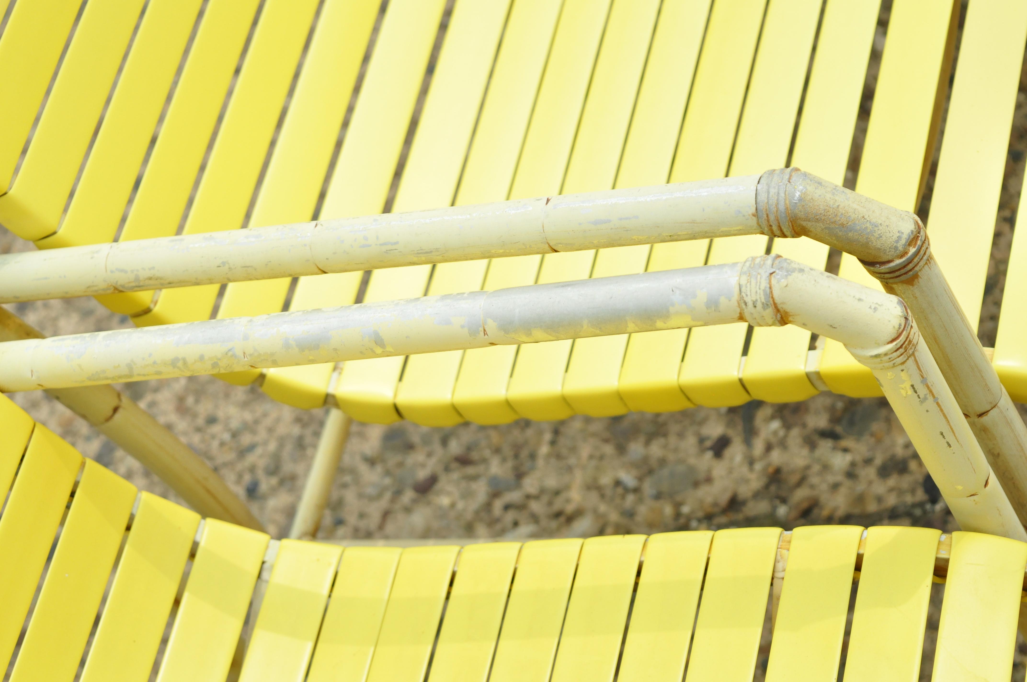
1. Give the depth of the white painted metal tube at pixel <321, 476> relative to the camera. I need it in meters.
That's 1.176 metres.
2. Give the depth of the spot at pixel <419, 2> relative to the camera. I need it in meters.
That's 1.127 metres.
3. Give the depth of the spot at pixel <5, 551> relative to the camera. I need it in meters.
That's 0.874 metres.
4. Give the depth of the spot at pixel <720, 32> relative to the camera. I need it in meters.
That's 1.040 metres.
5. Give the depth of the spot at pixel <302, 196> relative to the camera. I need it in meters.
That's 1.071 metres.
